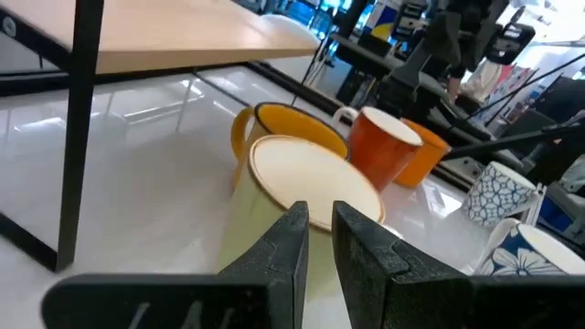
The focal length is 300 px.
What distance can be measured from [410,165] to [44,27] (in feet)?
1.78

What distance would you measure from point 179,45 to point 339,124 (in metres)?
0.55

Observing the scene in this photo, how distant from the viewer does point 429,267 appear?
0.06m

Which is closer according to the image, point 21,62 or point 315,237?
point 315,237

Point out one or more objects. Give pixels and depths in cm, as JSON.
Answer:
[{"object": "cream mug", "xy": [306, 178], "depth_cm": 18.8}]

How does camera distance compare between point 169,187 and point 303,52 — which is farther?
point 303,52

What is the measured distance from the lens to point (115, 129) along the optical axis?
343 millimetres

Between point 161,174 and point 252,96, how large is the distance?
345mm

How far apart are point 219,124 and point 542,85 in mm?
4852

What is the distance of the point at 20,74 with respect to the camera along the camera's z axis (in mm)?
331

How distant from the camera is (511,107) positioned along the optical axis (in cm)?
405.6

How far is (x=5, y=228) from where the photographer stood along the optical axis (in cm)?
20.0

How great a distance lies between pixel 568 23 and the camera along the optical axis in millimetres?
3765

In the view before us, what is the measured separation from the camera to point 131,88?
438 millimetres

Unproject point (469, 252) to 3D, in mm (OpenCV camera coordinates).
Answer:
(275, 135, 463)

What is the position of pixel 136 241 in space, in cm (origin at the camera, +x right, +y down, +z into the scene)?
(-12.8, 6.0, 23.7)

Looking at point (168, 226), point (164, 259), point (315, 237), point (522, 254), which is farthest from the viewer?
point (522, 254)

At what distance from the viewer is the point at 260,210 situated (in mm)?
165
